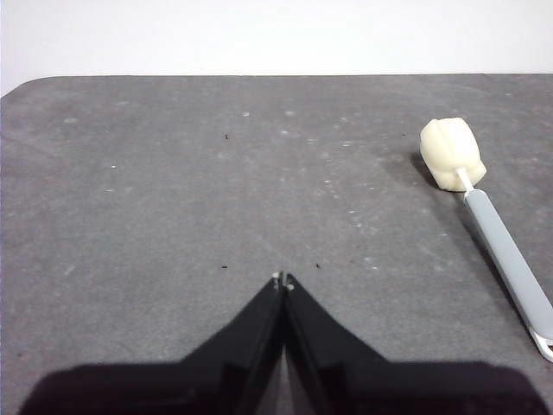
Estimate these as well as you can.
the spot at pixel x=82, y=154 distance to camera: 45.8 centimeters
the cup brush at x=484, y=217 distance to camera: 33.4 centimeters
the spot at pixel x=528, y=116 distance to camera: 60.2 centimeters
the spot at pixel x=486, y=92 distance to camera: 69.0 centimeters
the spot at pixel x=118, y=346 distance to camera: 24.2 centimeters
